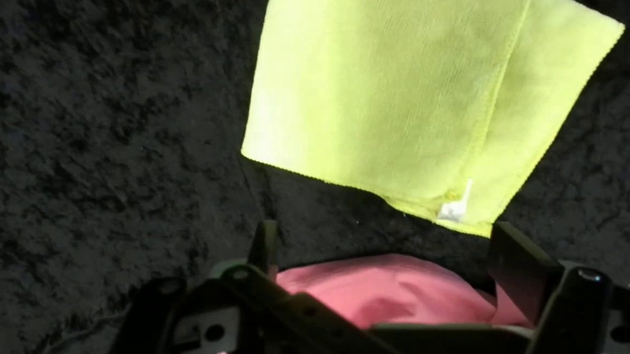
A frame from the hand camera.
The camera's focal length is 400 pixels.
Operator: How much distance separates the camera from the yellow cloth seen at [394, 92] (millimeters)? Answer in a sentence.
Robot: From the viewpoint of this photo, the yellow cloth seen at [394, 92] is 258 mm away.
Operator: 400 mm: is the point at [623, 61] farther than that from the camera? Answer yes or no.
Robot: No
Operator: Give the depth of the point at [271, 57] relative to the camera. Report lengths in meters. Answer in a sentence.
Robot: The point at [271, 57] lies at roughly 0.261 m from the camera.
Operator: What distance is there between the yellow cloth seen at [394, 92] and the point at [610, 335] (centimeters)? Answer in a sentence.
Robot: A string stretched from the yellow cloth seen at [394, 92] to the point at [610, 335] would measure 17.8 cm.
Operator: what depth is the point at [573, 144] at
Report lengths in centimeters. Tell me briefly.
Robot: The point at [573, 144] is at a depth of 27.6 cm.
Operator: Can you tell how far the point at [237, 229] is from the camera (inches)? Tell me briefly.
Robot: The depth of the point at [237, 229] is 12.5 in.
